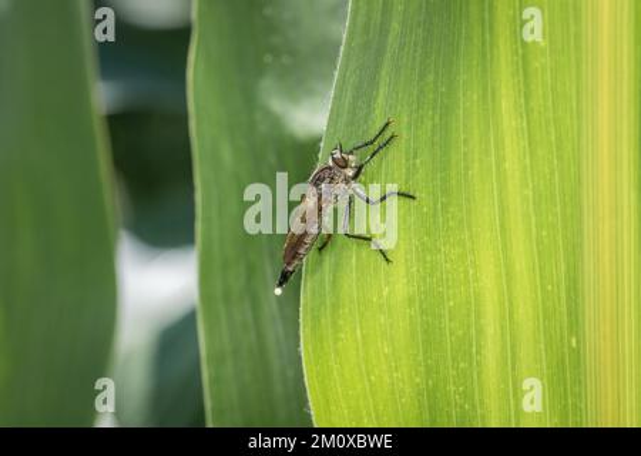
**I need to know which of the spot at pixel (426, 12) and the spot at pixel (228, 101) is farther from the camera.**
spot at pixel (228, 101)

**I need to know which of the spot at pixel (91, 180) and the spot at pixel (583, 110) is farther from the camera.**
spot at pixel (91, 180)

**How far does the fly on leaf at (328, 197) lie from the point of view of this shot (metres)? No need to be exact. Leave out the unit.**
0.18

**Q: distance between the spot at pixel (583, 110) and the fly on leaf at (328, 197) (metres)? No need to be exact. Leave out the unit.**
0.04

